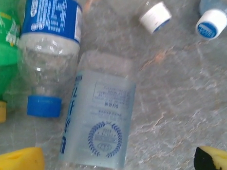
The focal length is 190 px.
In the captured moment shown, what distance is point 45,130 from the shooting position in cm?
19.8

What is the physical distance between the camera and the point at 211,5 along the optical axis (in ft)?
0.780

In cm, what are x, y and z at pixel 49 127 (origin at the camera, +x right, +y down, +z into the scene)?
(-6.7, 4.5, 19.9)

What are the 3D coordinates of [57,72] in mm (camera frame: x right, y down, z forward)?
(-50, -11, 173)

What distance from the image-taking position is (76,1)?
0.185 meters

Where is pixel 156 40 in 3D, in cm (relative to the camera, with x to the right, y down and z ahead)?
(5.7, -5.9, 25.2)

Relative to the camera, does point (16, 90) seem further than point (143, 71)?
No

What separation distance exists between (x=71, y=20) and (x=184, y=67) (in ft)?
0.509

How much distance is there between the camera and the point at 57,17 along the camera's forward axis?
0.170 meters

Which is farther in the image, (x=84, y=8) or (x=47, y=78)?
(x=84, y=8)

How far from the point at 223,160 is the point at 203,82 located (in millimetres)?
196

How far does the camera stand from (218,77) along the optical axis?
25.8cm

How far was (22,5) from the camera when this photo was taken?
0.715ft

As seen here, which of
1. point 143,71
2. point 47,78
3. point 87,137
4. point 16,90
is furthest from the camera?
point 143,71

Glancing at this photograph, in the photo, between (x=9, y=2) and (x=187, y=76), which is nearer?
(x=9, y=2)

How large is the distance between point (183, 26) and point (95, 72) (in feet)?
0.550

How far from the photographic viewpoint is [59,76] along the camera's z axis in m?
0.174

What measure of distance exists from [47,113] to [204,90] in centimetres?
19.5

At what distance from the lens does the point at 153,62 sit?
0.243 metres

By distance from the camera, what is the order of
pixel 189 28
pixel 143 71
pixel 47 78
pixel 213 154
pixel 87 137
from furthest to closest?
pixel 189 28, pixel 143 71, pixel 47 78, pixel 87 137, pixel 213 154

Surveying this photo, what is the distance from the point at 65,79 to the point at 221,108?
20.1 cm

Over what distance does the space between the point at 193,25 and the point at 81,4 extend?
0.164 m

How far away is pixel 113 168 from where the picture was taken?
0.152 m
